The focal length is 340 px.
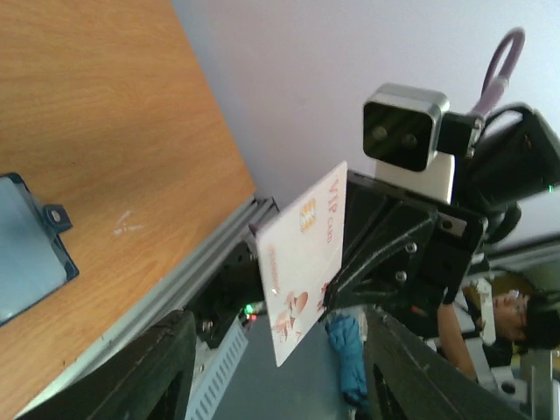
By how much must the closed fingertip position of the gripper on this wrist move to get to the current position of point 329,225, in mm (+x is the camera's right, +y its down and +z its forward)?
(20, -27, 44)

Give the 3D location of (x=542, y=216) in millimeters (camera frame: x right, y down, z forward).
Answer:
(498, 17, 637)

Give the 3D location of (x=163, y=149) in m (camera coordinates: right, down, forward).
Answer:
(-0.161, -0.082, 0.481)

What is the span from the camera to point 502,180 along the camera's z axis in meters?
0.243

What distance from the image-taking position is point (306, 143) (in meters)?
0.717

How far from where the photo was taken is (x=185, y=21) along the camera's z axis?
0.685 m

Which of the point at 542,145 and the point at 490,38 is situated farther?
the point at 490,38

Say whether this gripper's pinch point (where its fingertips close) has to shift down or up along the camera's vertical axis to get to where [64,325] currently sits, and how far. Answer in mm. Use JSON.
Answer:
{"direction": "down", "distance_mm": 66}

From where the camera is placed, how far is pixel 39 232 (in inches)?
11.10

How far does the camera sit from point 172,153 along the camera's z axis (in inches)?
19.65

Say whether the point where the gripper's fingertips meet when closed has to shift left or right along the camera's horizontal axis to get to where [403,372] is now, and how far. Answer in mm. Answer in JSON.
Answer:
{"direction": "right", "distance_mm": 26}

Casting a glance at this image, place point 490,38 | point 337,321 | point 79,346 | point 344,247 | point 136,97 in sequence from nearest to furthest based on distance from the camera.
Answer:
point 344,247
point 79,346
point 136,97
point 490,38
point 337,321

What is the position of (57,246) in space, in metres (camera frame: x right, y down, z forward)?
(-0.192, 0.034, 0.296)

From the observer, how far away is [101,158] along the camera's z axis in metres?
0.375

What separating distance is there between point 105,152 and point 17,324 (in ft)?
0.649

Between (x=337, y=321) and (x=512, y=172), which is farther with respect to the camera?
(x=337, y=321)

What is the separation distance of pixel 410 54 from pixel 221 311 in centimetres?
54.2

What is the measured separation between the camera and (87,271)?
1.046 feet

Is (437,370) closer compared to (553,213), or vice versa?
(437,370)

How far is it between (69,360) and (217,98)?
56.7 centimetres

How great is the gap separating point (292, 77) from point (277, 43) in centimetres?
7.0

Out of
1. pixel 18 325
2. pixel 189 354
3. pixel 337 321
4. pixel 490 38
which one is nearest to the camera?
pixel 189 354

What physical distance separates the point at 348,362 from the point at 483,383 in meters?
0.269

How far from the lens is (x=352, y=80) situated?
65.5cm

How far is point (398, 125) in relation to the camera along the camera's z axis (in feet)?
0.617

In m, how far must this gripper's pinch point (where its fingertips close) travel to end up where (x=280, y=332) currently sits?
0.053

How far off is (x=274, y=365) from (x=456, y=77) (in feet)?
1.931
